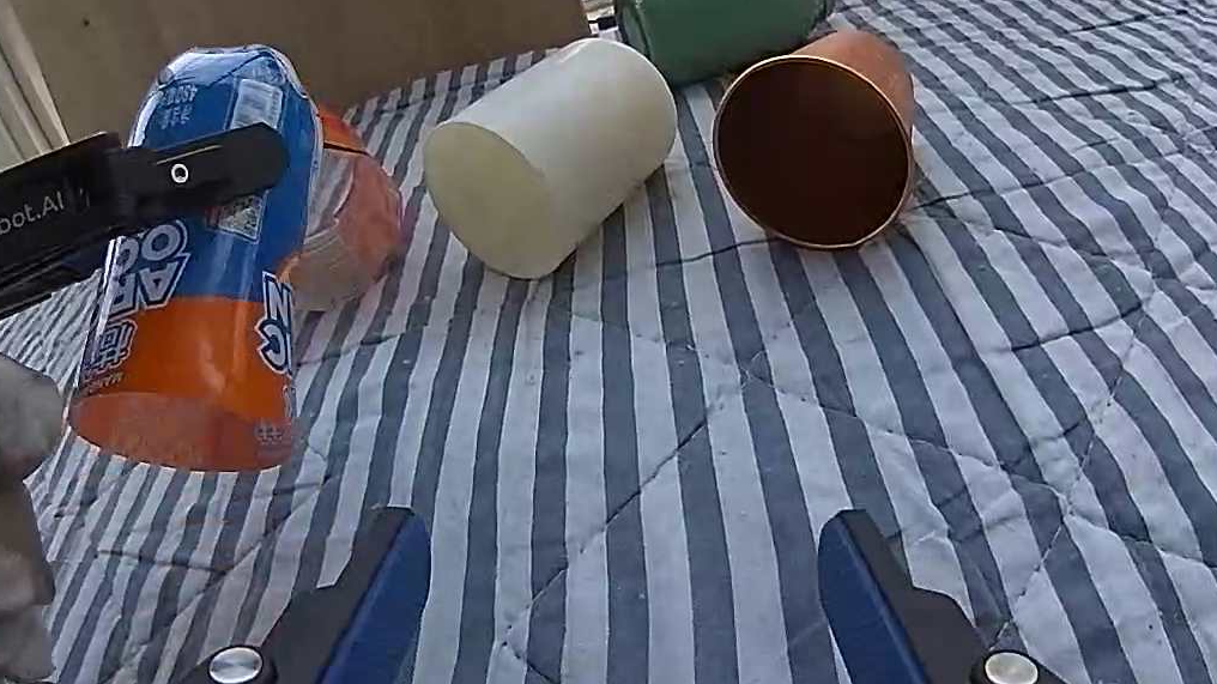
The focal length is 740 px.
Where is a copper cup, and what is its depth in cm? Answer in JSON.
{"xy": [813, 157], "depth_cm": 27.2}
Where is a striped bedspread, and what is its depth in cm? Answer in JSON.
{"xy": [1095, 456], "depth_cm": 16.0}
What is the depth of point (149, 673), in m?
0.188
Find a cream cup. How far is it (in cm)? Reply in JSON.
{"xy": [551, 175], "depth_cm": 25.9}
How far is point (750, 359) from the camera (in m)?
0.226
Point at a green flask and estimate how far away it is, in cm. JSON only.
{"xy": [718, 7], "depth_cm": 37.7}
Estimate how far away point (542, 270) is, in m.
0.290
